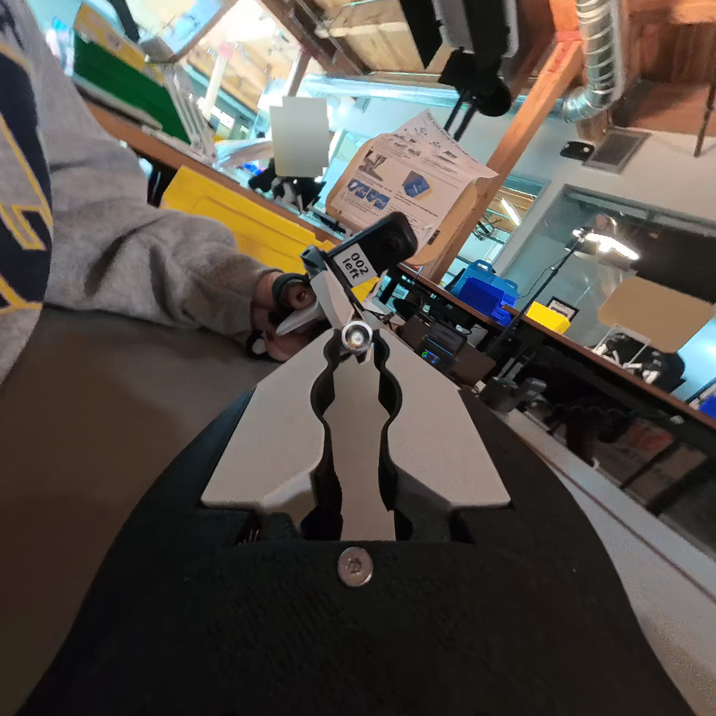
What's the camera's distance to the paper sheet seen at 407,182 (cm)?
73.8cm
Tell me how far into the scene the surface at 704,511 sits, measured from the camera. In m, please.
2.653m
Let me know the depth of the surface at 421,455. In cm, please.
7.4cm
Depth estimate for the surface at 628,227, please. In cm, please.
322.0cm
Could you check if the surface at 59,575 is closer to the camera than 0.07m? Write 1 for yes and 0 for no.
0
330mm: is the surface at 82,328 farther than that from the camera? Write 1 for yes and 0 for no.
0
